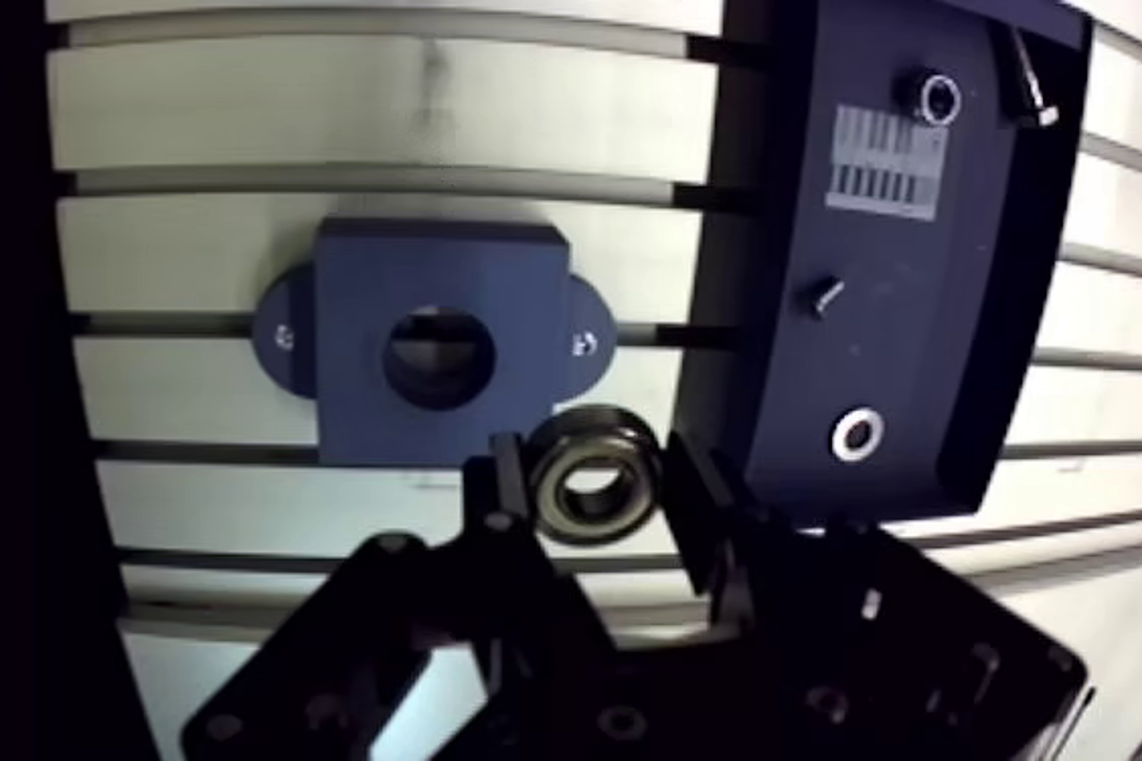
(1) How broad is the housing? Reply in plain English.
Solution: The real-world width of the housing is close to 7.9 cm.
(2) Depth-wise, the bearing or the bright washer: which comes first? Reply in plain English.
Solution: Of the bearing and the bright washer, the shallower in depth is the bearing.
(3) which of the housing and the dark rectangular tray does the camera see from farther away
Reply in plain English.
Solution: For the housing versus the dark rectangular tray, the deeper object is the dark rectangular tray.
